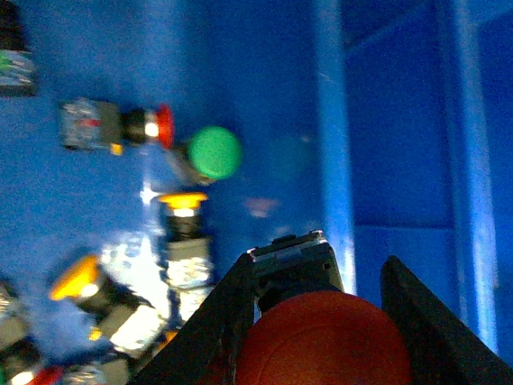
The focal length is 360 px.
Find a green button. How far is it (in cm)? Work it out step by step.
Position in the image: (215, 150)
Edge pixels: (193, 136), (236, 168)
Span in the image = sqrt((236 - 193)**2 + (168 - 136)**2) = 54 px
True span ~ 3.7 cm
Distance from the camera = focal length * true span / span in the image = 360 * 3.7 / 54 = 24.7 cm
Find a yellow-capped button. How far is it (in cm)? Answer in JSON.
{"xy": [81, 275], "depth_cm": 25.2}
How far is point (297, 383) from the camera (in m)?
0.070
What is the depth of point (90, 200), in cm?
27.6
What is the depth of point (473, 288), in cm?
23.6
